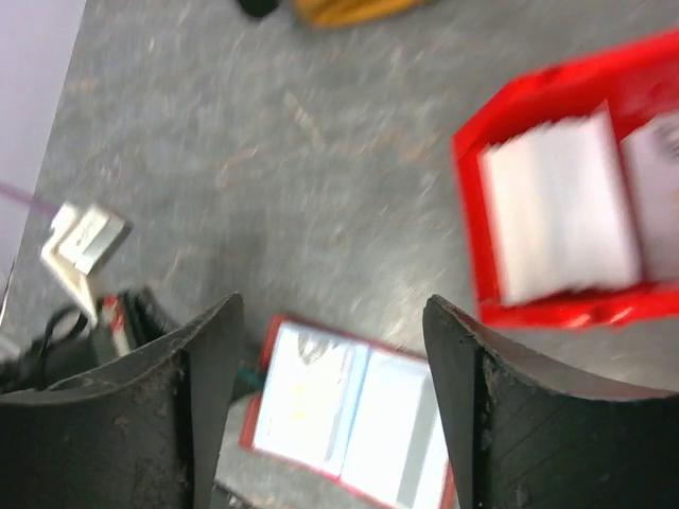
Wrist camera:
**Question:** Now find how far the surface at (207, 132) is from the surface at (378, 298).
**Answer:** Straight line: 234 mm.

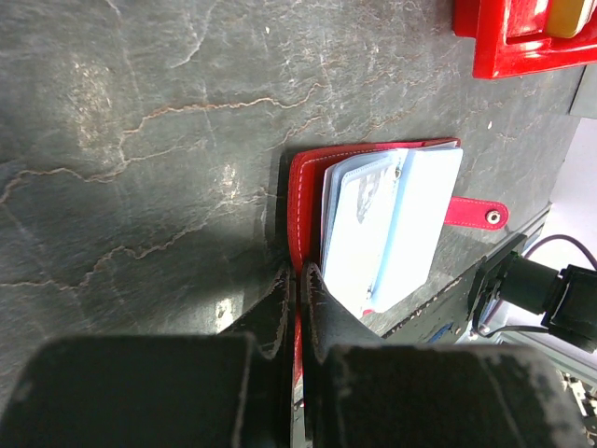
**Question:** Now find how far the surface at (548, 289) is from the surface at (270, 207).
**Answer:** Straight line: 436 mm.

